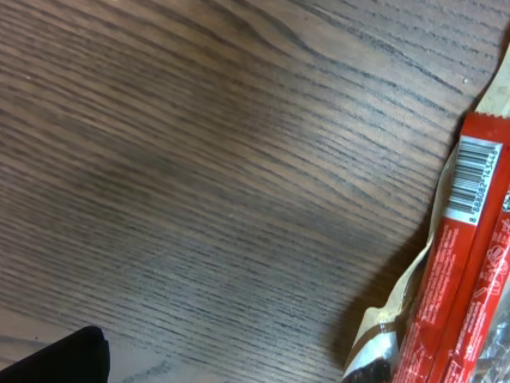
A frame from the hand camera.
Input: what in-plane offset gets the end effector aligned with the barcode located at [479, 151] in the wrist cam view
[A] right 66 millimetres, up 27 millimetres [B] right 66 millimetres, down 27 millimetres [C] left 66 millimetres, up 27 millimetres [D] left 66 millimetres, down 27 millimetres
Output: [A] right 66 millimetres, up 27 millimetres
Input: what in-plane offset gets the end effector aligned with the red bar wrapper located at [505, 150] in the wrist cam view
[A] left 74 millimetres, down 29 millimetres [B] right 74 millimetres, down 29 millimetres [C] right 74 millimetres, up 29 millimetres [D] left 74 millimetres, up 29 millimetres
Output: [C] right 74 millimetres, up 29 millimetres
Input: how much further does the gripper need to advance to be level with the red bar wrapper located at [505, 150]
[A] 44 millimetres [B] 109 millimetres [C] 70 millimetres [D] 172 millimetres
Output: [C] 70 millimetres
